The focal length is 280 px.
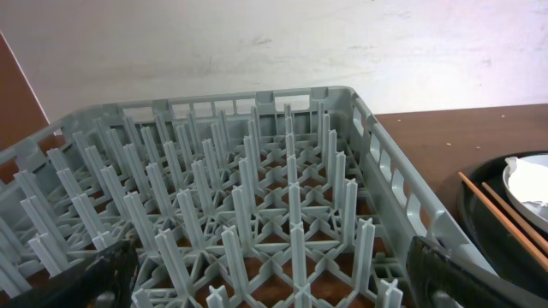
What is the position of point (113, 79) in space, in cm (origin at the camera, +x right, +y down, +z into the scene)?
(-35.0, -16.4, 59.8)

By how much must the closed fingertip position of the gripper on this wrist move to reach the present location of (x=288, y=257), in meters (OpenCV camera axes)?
(0.016, 0.072, 0.191)

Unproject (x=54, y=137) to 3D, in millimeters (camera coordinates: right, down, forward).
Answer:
(-350, -28, 437)

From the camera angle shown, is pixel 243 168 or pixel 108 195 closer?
pixel 243 168

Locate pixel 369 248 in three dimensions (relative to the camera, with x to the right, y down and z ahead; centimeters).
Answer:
(7.7, 7.6, 22.6)

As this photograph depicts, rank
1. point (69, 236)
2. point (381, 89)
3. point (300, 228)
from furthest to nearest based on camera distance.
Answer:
point (381, 89), point (69, 236), point (300, 228)

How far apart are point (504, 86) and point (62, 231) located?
814mm

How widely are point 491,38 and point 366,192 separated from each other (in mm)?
438

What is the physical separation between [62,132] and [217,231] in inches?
13.16

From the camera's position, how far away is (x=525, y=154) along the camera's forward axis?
390mm

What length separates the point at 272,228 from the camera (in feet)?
1.057

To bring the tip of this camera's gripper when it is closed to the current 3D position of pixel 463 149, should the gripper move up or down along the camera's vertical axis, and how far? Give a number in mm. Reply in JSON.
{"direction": "up", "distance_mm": 43}

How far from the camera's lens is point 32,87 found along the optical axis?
0.613 m

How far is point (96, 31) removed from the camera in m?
0.549

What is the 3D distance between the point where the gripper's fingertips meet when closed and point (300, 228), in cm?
13.5

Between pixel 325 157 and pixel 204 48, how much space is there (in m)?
0.341

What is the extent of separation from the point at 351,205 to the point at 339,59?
382 millimetres

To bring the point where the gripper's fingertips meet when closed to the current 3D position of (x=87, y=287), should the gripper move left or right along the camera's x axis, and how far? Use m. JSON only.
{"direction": "left", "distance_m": 0.047}

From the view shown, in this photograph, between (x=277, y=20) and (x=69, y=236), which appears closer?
(x=69, y=236)

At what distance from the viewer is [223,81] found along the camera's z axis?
23.33 inches

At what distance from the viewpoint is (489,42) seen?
0.534 m

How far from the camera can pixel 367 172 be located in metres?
0.366

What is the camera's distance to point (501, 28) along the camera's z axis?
0.521 m

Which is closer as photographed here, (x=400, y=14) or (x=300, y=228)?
(x=300, y=228)

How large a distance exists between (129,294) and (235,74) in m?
0.539

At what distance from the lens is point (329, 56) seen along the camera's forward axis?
559 millimetres

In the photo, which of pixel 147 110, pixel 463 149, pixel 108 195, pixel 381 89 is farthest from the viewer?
pixel 381 89
